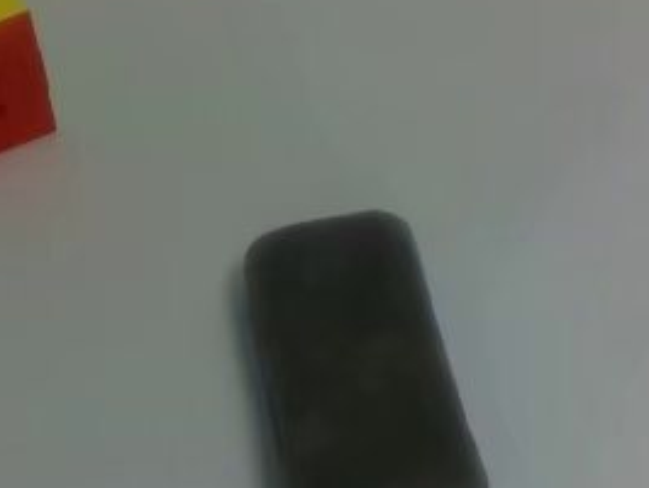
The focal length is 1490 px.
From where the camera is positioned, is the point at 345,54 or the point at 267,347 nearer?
the point at 267,347

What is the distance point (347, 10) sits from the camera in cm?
55.1

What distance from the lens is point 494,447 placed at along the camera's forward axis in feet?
1.409

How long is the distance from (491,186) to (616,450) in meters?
0.106

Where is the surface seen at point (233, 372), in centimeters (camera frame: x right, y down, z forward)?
(-2.7, 3.8, 44.7)

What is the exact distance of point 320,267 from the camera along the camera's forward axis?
1.492 feet

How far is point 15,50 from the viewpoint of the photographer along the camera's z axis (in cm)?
47.9

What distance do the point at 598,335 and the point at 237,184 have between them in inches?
5.04

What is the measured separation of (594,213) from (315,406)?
4.90 inches

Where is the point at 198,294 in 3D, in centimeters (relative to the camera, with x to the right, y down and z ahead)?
(-3.9, 1.5, 46.7)

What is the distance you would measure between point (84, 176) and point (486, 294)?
139 millimetres

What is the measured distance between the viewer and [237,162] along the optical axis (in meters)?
0.503

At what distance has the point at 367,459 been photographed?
40.8 cm

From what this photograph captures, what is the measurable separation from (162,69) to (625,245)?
0.173 meters

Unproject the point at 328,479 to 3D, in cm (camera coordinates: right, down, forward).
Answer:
(0.1, 6.4, 40.4)

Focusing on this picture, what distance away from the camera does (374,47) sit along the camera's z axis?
53.9 cm

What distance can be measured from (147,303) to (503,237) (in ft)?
0.378

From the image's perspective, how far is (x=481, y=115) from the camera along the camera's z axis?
1.695ft

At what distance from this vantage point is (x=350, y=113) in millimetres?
518
